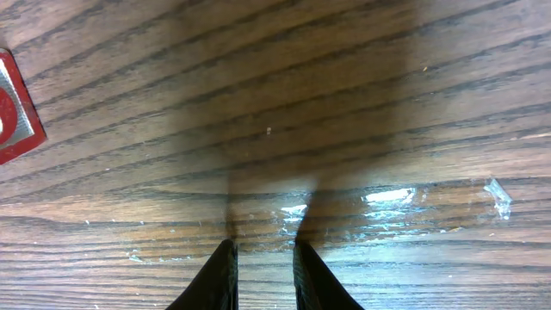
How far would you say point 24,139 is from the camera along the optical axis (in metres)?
0.086

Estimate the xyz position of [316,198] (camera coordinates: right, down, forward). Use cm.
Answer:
(1.3, 1.4, 8.5)

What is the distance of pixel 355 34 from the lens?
0.207ft

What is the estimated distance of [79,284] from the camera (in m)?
0.130

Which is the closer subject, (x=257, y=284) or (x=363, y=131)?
(x=363, y=131)

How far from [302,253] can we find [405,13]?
0.067 meters

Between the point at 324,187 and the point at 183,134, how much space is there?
0.146 ft

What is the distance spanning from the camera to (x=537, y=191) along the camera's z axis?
73mm

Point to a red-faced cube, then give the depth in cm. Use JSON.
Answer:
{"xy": [13, 107], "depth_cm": 8.2}

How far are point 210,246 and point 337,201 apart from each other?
0.051 meters

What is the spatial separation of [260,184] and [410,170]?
43mm

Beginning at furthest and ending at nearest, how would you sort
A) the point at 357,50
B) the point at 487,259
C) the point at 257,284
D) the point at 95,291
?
the point at 95,291, the point at 257,284, the point at 487,259, the point at 357,50

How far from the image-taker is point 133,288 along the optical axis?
12.4cm

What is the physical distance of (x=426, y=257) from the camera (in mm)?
89

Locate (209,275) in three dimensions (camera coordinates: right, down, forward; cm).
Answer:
(-1.6, 3.0, 6.9)

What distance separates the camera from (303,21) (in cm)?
6.4

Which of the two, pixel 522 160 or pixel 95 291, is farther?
pixel 95 291

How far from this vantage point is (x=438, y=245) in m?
0.086
